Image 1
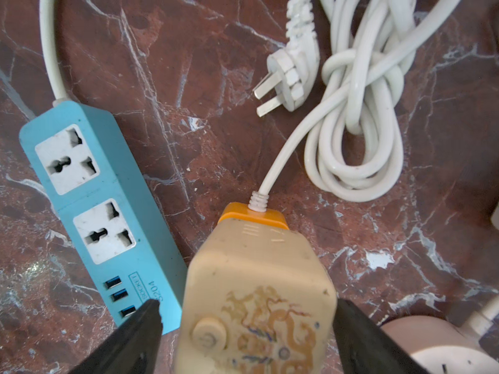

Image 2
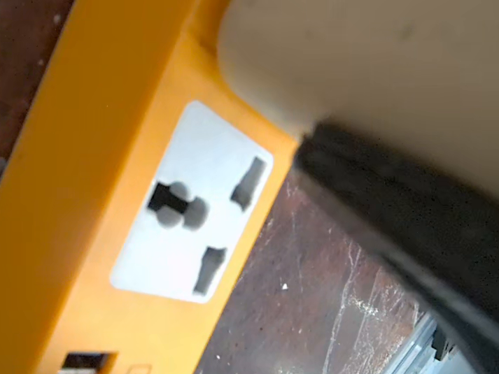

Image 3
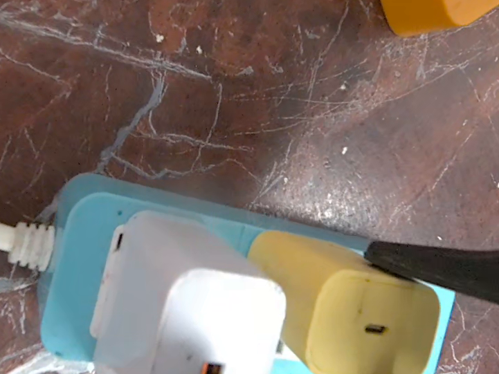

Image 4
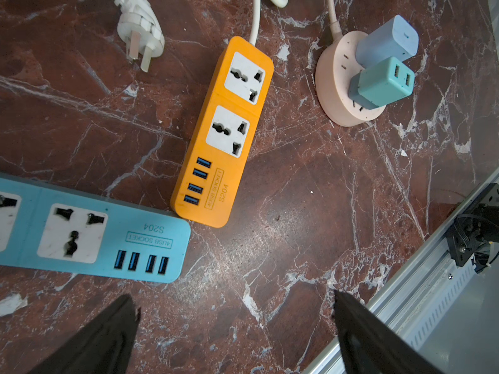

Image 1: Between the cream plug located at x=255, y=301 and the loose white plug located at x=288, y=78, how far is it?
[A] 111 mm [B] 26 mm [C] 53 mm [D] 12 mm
[A]
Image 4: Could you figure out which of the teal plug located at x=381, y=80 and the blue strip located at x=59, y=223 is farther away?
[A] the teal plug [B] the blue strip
[A]
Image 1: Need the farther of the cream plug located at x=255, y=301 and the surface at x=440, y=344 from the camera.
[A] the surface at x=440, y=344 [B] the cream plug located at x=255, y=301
[A]
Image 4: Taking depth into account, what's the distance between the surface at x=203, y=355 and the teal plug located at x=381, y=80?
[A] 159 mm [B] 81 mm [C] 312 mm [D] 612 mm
[C]
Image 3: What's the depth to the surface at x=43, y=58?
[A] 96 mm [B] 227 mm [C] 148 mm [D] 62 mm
[C]
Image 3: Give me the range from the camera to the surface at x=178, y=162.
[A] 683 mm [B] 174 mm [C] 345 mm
[B]
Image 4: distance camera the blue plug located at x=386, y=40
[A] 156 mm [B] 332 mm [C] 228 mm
[C]
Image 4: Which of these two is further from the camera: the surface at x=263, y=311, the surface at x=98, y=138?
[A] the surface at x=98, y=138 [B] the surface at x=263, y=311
[B]
